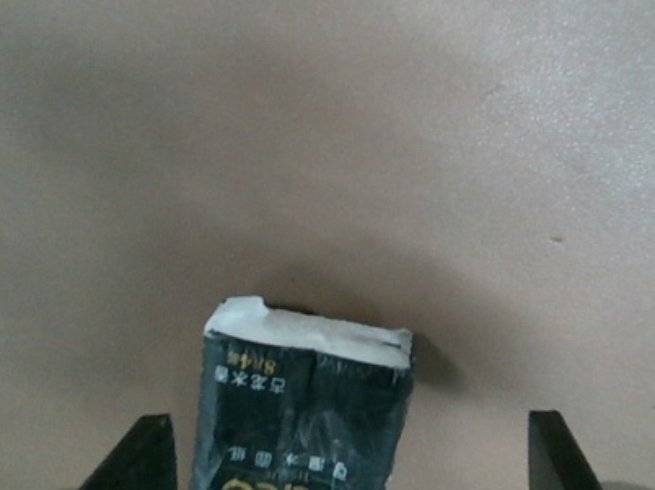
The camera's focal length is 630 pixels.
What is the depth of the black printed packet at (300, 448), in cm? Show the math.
Physical span: about 4.9 cm
Opposite edges: (197, 436), (393, 459)
Apparent span = sqrt((393 - 197)^2 + (459 - 436)^2) = 197 px
Depth = focal length * physical span / apparent span = 630 * 4.9 / 197 = 15.7 cm
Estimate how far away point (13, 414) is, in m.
0.186
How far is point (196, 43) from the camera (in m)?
0.165
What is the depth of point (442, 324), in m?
0.178
